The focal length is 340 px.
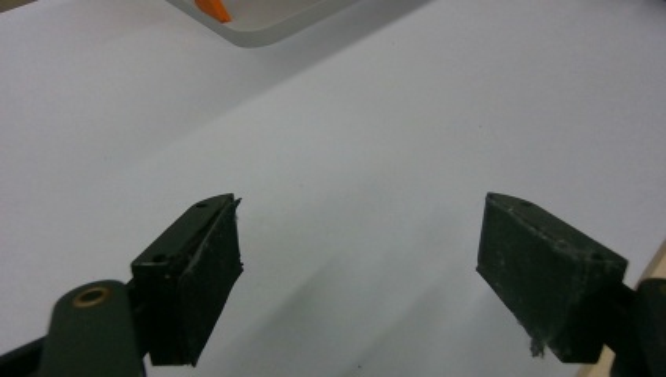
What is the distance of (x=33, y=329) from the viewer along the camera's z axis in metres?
0.121

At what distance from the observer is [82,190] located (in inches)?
6.56

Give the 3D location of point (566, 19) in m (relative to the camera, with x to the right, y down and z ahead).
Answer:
(0.163, -0.119, 0.237)

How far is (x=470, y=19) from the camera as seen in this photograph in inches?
9.67

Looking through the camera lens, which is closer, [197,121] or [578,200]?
[578,200]

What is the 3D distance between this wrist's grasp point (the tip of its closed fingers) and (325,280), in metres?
0.033

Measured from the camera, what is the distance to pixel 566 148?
0.530 ft

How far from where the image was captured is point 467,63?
21.1cm

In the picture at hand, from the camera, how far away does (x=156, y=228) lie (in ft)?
0.488

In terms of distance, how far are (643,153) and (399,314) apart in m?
0.140

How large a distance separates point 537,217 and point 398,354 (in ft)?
0.209

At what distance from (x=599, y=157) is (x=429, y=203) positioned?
85mm

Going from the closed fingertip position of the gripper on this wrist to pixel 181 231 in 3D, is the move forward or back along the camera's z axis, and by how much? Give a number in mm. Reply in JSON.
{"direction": "back", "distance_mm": 36}

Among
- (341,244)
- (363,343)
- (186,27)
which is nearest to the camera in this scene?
(363,343)

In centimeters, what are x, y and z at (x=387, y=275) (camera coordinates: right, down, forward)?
(2.0, 3.3, 12.8)

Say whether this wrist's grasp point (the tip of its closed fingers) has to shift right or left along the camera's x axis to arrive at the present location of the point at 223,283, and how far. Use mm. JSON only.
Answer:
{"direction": "left", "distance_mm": 37}

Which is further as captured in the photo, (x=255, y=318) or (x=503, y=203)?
(x=255, y=318)

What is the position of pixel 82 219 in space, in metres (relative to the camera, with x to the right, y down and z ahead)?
(-0.115, 0.014, 0.155)

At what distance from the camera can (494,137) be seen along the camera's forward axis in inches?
6.66

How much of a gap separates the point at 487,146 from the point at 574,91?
2.76 inches

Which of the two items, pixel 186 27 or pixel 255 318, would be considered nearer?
pixel 255 318

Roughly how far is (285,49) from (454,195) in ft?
0.522

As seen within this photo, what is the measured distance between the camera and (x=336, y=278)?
12.8cm

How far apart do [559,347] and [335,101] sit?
15.9cm

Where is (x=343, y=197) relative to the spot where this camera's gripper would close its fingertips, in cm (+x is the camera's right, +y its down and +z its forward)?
(-0.5, -0.4, 3.9)

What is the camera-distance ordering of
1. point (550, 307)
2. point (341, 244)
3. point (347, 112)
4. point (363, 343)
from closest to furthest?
point (550, 307), point (363, 343), point (341, 244), point (347, 112)

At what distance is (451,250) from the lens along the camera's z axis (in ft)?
0.434
